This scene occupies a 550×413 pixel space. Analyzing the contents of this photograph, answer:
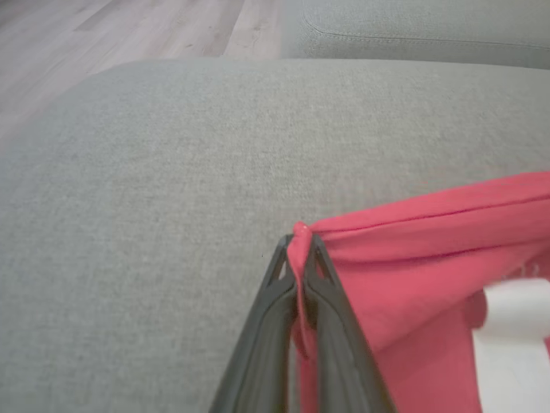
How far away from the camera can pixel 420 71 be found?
23.6 cm

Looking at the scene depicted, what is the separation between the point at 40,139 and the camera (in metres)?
0.212

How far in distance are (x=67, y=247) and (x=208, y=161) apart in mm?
83

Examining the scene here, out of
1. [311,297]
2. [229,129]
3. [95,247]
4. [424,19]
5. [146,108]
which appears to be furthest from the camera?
[424,19]

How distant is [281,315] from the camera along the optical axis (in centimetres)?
6.8

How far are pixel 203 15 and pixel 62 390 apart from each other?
5.338ft

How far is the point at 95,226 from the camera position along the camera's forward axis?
0.149m

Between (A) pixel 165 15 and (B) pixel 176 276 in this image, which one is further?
(A) pixel 165 15

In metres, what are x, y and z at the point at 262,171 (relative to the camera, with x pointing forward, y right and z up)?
(0.162, -0.007, 0.020)

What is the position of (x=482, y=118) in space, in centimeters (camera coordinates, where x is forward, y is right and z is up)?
(18.1, 14.3, 6.1)

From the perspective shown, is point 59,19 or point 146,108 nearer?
point 146,108

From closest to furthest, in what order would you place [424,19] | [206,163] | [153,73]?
1. [206,163]
2. [153,73]
3. [424,19]

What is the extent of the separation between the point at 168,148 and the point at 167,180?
0.097ft

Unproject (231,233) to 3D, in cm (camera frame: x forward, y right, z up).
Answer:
(13.6, -2.1, -1.3)

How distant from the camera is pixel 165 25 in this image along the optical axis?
1308mm

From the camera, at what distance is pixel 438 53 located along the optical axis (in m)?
0.387

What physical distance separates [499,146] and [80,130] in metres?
0.283

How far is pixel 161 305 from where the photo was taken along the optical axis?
118 mm

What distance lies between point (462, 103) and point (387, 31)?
0.259m

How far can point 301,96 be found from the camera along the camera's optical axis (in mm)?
214

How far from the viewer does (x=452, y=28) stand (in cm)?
38.4

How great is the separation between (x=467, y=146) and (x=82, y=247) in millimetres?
220

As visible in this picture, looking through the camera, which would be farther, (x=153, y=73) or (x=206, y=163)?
(x=153, y=73)
